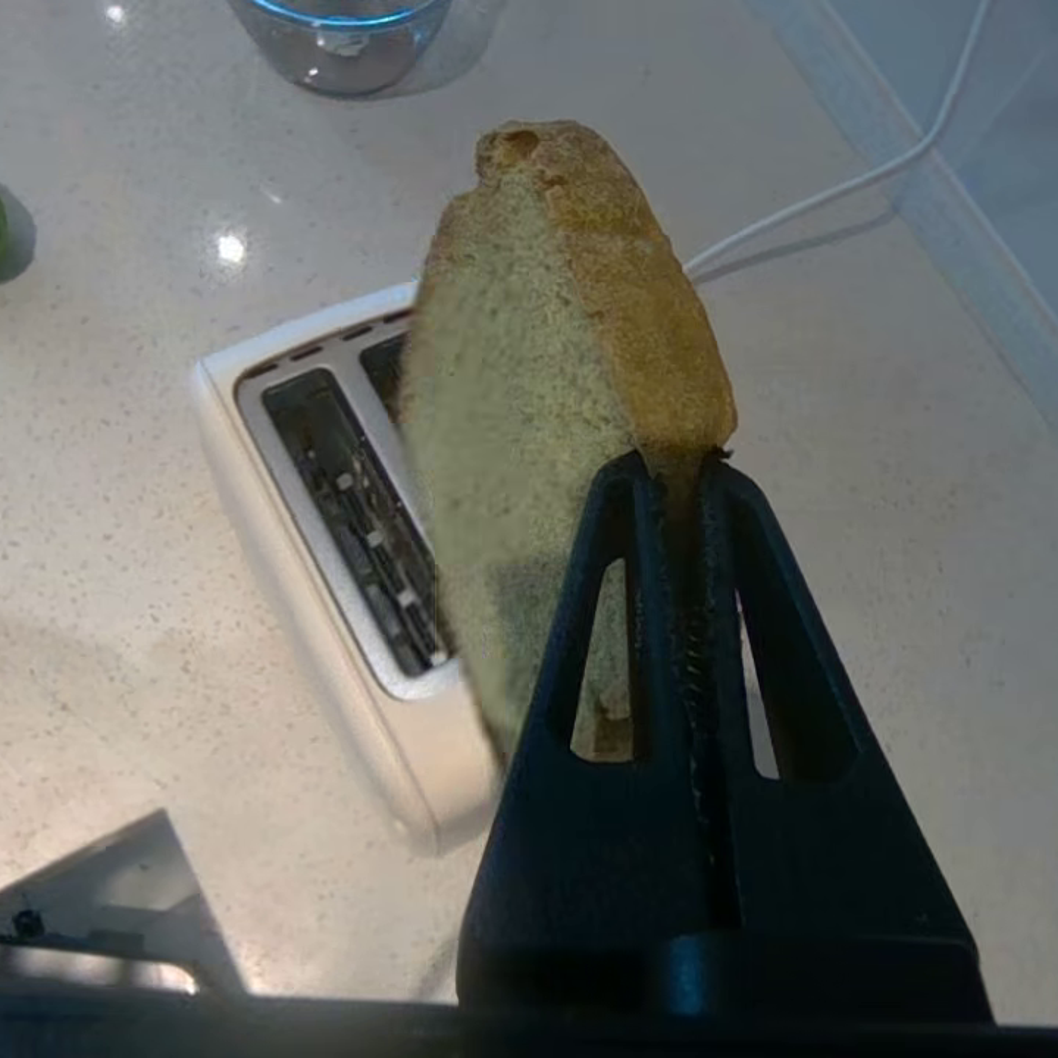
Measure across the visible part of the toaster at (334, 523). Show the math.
Real size ≈ 19.4 cm
Edges: (300, 317), (381, 797)
Size in pixels = √((381 − 300)² + (797 − 317)²) = 487 px
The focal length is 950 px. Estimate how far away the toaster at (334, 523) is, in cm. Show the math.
Depth = focal length × real size ÷ size in pixels = 950 × 19.4 ÷ 487 = 37.8 cm
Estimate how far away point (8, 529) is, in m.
0.493
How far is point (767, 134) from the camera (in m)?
0.687
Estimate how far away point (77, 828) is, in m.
0.455
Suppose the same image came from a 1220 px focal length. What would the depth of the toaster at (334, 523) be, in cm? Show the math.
Depth = focal length × real size ÷ size in pixels = 1220 × 19.4 ÷ 487 = 48.6 cm
